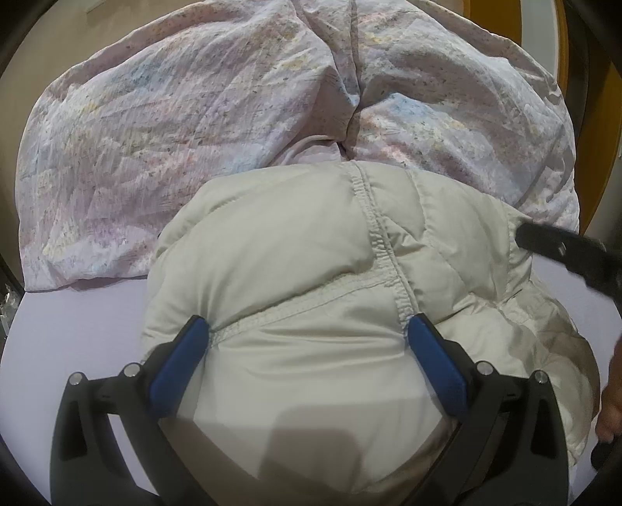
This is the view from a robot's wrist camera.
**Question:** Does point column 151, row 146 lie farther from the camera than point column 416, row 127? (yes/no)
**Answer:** No

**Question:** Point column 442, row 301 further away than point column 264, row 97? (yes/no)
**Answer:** No

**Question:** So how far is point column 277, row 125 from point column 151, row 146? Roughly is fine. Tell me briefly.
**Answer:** Approximately 12 cm.

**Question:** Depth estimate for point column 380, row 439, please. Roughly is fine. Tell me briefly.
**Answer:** Around 7 cm.

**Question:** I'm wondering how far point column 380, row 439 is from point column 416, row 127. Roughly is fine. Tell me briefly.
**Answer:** About 27 cm.

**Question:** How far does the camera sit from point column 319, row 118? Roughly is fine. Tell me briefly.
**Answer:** The depth is 22 cm.

